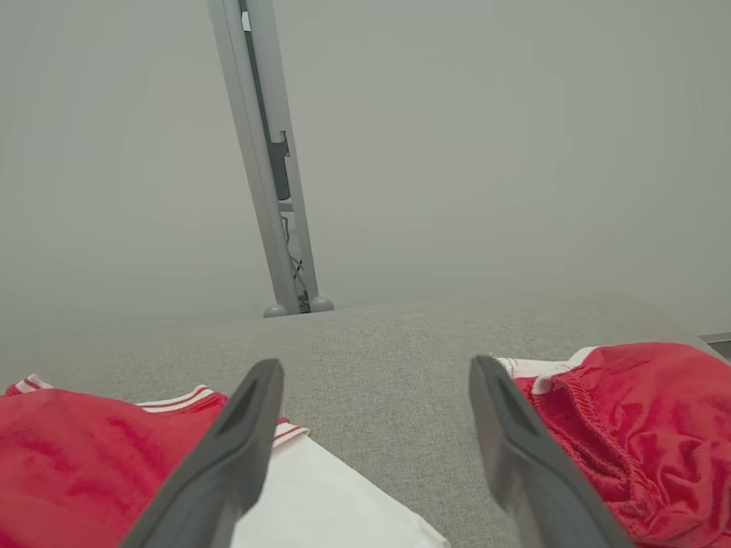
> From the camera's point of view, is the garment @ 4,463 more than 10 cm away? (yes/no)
Yes.
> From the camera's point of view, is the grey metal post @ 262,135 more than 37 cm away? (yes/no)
Yes.
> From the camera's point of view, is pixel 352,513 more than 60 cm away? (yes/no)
No.
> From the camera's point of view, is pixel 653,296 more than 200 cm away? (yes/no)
No.
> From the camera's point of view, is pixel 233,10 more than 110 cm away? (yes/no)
No.
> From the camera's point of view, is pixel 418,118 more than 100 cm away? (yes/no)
No.
